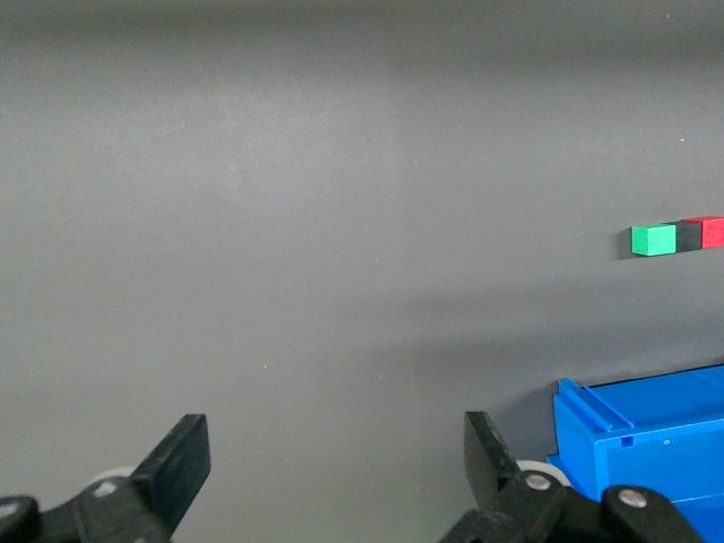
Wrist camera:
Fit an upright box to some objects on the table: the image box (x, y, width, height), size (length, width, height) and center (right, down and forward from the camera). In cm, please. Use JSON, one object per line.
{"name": "green cube", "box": [631, 224, 45, 32], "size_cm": [3.8, 3.7, 3.2], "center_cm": [37.6, -4.3, 56.1]}

